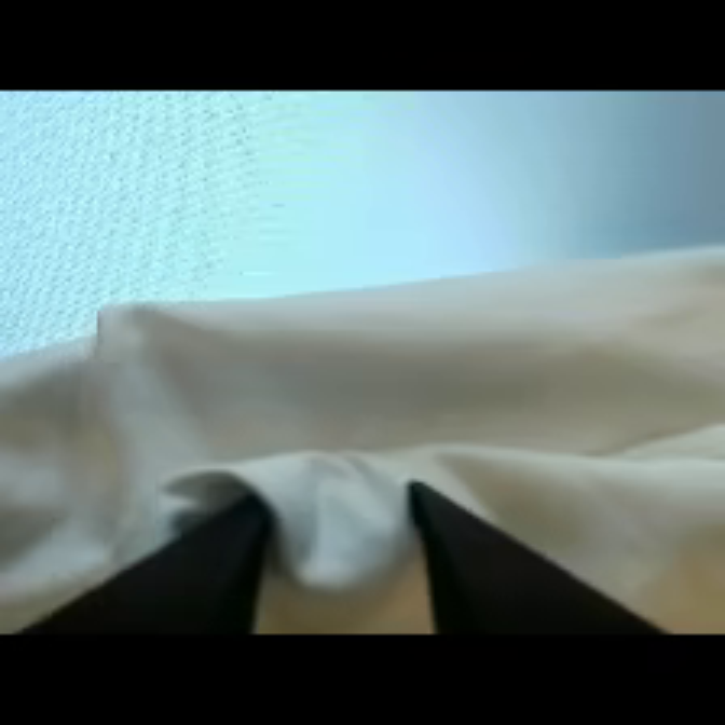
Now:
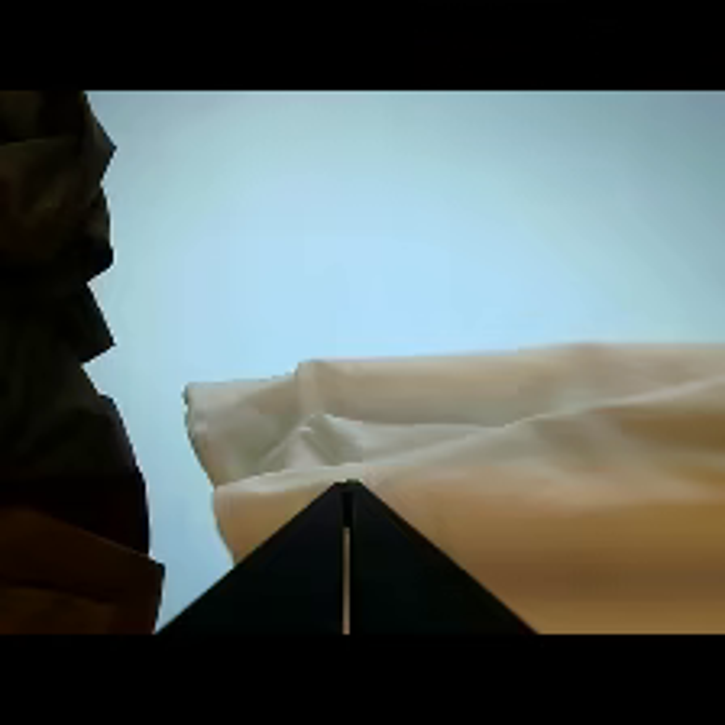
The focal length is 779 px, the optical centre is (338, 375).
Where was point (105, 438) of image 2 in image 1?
out of view
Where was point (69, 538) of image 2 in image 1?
out of view
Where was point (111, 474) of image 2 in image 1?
out of view
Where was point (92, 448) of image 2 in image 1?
out of view
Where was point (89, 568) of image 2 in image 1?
out of view
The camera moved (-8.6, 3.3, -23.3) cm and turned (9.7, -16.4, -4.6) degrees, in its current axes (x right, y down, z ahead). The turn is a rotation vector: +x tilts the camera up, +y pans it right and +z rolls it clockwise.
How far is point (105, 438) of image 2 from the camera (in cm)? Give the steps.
Match in image 1: out of view, so can't triangulate
Depth by eye: about 44.3 cm
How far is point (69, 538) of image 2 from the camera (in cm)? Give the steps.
Match in image 1: out of view, so can't triangulate
Depth by eye: about 41.6 cm
